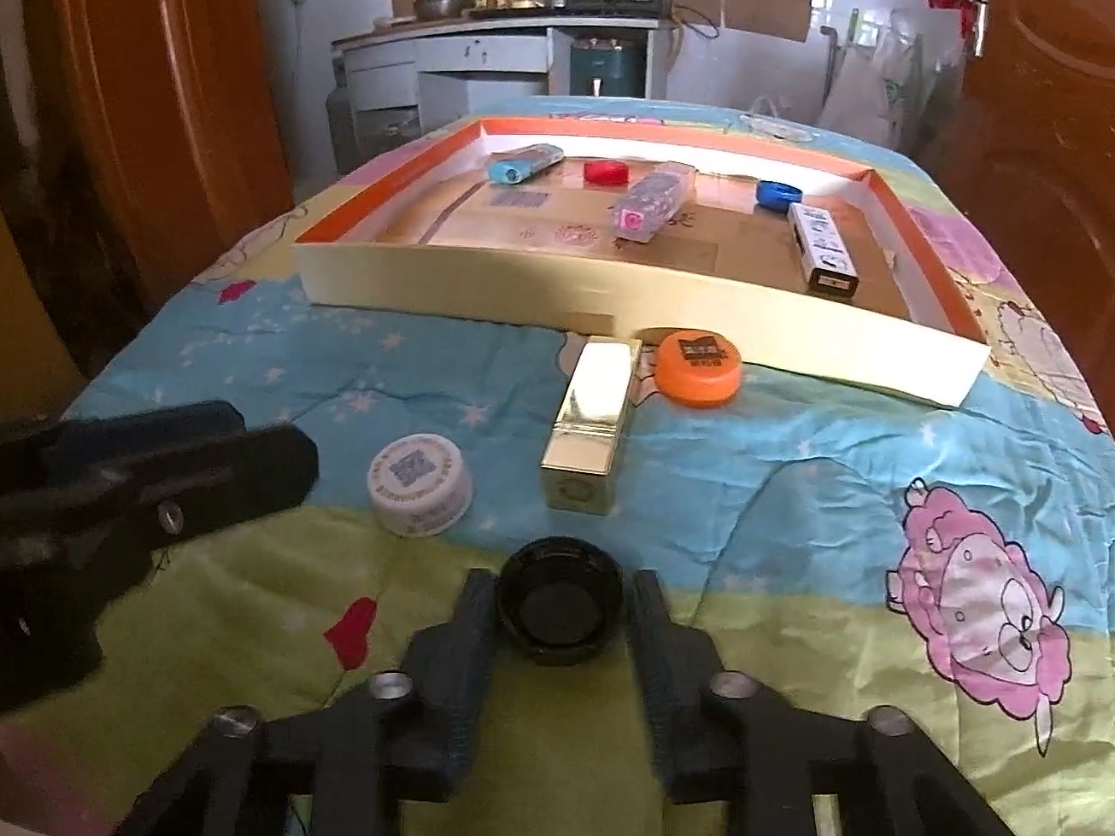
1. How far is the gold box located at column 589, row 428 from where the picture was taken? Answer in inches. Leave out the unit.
5.8
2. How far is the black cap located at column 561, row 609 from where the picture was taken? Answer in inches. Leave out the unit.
4.8
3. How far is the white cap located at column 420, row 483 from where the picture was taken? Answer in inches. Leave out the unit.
5.6
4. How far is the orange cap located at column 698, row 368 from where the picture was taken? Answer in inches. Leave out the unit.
6.7
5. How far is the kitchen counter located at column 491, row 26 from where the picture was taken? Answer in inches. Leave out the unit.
50.5
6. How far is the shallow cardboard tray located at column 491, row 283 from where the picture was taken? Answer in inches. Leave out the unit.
7.7
